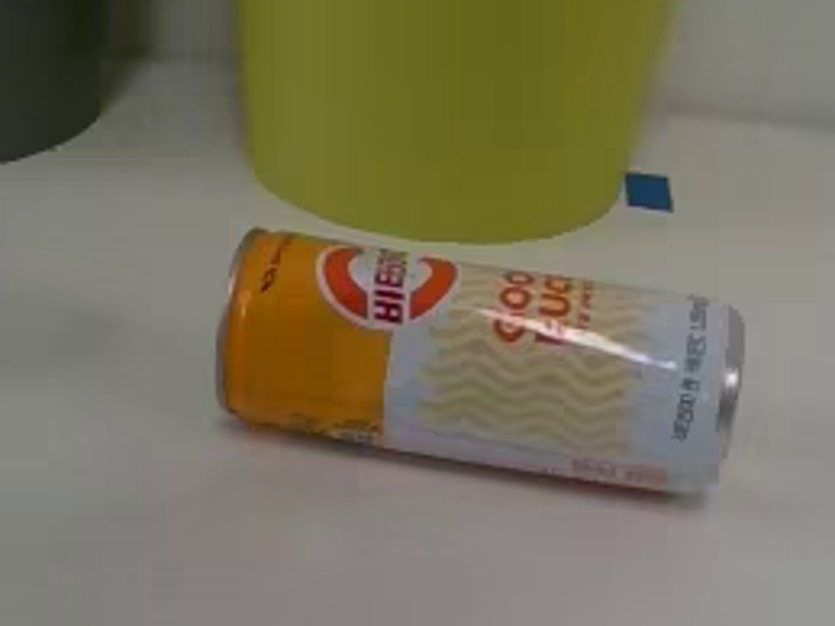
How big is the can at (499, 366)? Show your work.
Physical size ≈ 13.1 cm
Opposite edges: (225, 321), (737, 405)
Size in the image = √((737 − 225)² + (405 − 321)²) = 519 px
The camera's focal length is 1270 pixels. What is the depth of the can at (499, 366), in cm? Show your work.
Depth = focal length × physical size / size in the image = 1270 × 13.1 / 519 = 32.1 cm
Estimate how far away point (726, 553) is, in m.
0.323
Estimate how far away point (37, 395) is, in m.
0.359
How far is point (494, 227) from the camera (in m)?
0.467
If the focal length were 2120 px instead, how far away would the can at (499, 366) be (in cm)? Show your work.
Depth = focal length × physical size / size in the image = 2120 × 13.1 / 519 = 53.5 cm
